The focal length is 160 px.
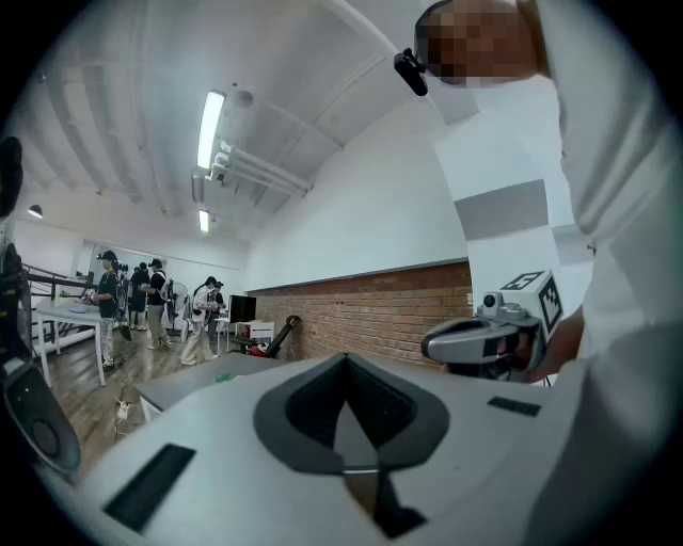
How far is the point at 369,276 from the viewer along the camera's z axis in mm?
1376

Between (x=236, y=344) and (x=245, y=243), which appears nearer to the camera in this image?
(x=236, y=344)

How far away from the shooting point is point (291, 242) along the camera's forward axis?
2.387 m

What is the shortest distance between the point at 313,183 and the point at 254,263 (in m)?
2.933

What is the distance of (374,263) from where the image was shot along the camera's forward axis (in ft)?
3.848

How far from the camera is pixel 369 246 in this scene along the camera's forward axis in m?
1.232

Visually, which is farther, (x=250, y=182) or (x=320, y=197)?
(x=250, y=182)

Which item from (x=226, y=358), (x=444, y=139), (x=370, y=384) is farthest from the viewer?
(x=226, y=358)

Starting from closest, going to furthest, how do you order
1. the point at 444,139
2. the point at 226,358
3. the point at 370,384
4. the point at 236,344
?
the point at 370,384 < the point at 444,139 < the point at 226,358 < the point at 236,344

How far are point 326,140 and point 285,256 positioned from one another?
5.774ft

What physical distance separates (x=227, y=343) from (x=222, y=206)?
308.6 centimetres

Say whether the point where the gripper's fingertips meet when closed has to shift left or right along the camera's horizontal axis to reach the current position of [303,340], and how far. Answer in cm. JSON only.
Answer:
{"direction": "left", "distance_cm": 49.9}

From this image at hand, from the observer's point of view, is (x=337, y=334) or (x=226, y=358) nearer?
(x=226, y=358)

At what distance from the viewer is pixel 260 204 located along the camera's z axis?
123.67 inches

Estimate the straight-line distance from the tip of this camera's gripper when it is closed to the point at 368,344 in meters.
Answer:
1.298

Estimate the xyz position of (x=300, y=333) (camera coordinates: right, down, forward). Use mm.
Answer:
(-551, 819, 2093)

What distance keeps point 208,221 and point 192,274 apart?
2.213 meters

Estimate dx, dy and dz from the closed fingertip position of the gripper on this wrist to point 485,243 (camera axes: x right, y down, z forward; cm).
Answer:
(67.1, -19.4, 49.6)

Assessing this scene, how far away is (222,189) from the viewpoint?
225.8cm

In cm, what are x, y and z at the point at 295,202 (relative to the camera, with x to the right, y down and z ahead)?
(-80.3, -125.7, 264.4)

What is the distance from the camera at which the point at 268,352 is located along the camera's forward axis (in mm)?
1775

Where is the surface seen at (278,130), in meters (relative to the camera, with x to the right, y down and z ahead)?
(-0.813, -1.854, 1.606)

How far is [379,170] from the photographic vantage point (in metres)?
1.270

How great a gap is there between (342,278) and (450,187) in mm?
1201

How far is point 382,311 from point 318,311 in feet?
2.881

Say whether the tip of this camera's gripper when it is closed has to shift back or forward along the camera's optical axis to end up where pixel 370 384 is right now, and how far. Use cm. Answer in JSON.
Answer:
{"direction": "back", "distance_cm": 3.1}

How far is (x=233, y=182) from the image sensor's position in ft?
7.390
